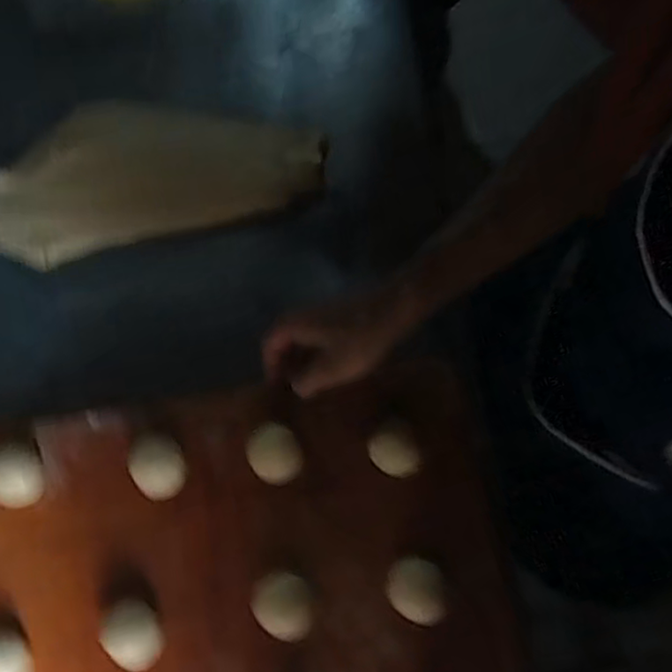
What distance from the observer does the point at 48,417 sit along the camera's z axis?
544 millimetres

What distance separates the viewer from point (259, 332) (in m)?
0.64

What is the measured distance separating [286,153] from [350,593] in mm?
421

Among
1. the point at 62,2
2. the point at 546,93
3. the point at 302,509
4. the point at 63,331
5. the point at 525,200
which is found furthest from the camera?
the point at 546,93

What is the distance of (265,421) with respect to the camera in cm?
54.2

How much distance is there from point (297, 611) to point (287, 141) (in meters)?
0.45

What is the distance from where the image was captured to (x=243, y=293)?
638 mm

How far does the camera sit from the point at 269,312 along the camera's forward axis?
25.15 inches

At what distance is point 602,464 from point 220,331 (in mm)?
366

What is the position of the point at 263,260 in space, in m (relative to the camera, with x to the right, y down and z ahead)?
(-0.073, -0.075, 0.640)

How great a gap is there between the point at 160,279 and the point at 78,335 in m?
0.10

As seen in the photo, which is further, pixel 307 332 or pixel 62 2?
pixel 62 2

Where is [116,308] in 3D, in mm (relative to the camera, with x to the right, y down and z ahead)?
(-217, -27, 631)

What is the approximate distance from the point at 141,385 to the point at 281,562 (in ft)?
0.76

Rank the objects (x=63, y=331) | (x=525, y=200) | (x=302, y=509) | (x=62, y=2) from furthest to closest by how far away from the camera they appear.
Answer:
(x=62, y=2) → (x=63, y=331) → (x=302, y=509) → (x=525, y=200)

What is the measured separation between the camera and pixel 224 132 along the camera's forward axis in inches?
26.02

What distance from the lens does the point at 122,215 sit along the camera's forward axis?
624 mm

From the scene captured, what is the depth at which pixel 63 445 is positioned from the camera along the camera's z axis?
534 millimetres

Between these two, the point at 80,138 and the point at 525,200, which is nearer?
the point at 525,200

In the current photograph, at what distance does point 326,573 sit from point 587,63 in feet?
4.09

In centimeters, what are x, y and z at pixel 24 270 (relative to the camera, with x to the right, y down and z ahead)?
(-30.7, -6.5, 62.8)

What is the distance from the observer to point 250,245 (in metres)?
0.64

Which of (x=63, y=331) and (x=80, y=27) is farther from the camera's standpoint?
(x=80, y=27)
